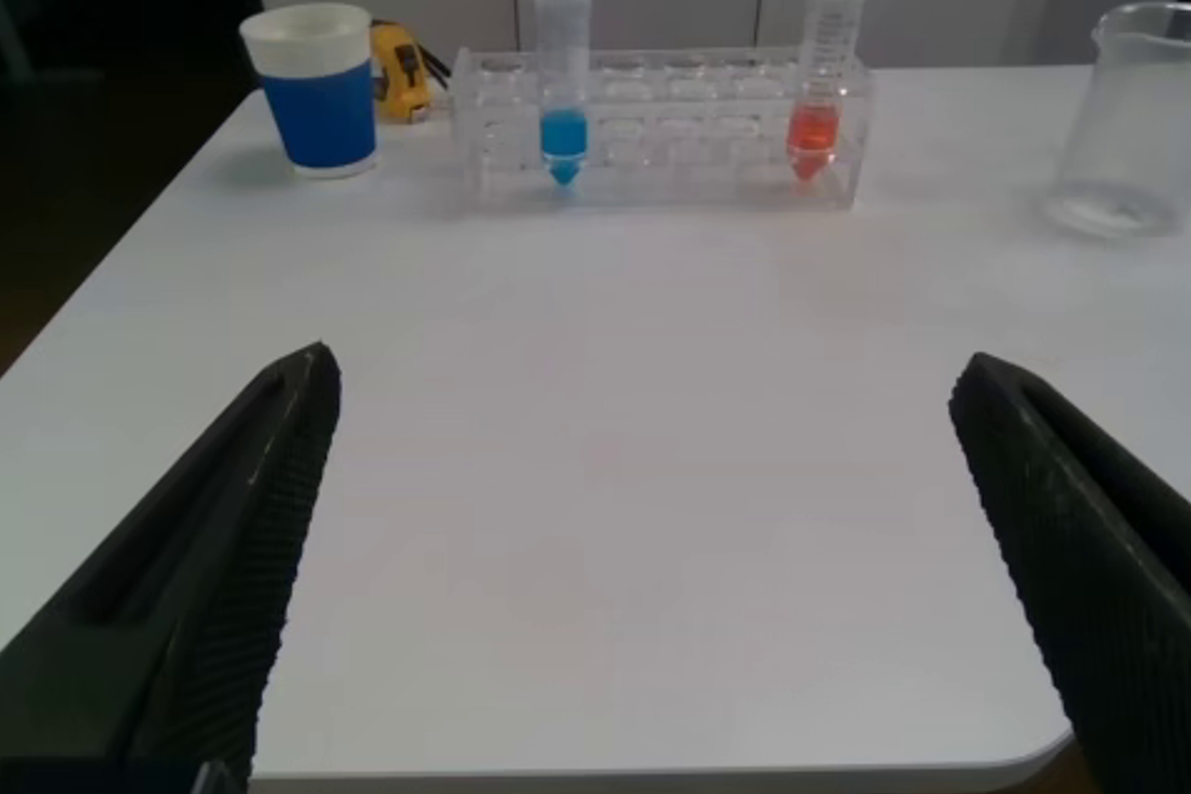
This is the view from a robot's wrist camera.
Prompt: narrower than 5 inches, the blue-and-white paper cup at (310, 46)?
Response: yes

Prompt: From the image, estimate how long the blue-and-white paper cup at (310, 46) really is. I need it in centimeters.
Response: about 10.6 centimeters

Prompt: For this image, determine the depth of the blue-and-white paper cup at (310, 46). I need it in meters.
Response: about 0.468 meters

